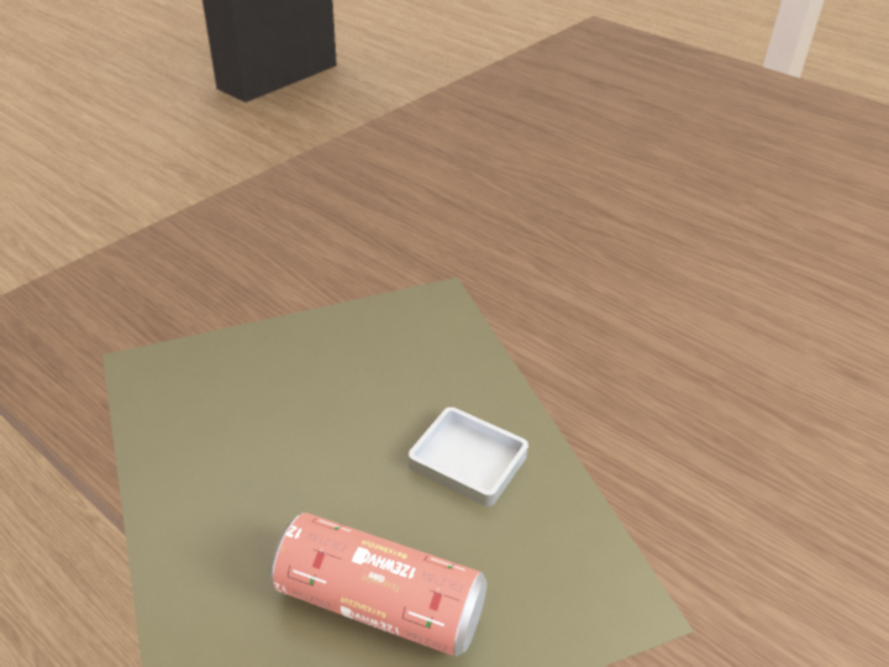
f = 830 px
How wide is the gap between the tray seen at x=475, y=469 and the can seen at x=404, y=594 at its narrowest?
78 mm
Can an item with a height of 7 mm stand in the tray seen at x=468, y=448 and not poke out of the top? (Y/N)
Y
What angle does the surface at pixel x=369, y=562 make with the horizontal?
9 deg
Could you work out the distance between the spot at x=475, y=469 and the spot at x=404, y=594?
153 mm
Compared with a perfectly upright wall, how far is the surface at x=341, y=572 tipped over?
55 deg
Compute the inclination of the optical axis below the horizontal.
41 deg
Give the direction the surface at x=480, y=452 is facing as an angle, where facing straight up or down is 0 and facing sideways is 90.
0 deg
